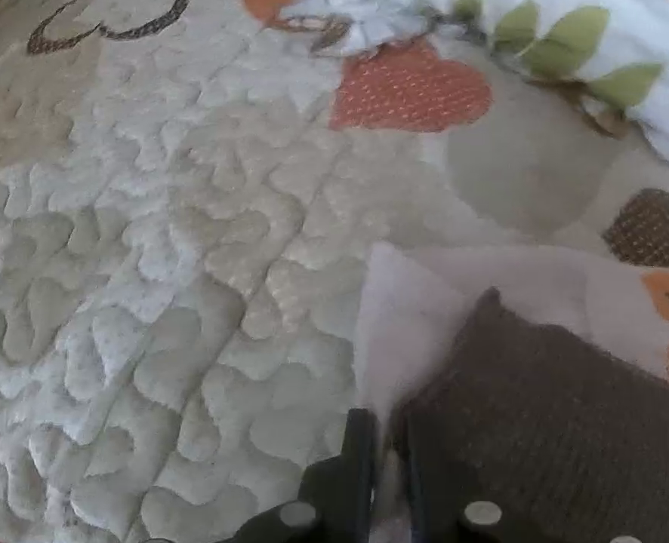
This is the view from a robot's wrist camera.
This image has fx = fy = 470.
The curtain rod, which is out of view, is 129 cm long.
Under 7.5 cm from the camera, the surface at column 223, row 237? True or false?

False.

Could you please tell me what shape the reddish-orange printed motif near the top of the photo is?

The reddish-orange motif is shaped like a heart.

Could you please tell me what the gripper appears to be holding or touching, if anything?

The gripper's fingers appear to be at the edge of some layered fabric, pale on the outside and dark brown on top, though it isn't clear whether they are gripping it.

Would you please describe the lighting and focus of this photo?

The lighting is rather dim and the image is somewhat soft and blurry.

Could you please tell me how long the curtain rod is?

The curtain rod is 129 cm long.

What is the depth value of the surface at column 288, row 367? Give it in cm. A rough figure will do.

About 15 cm.

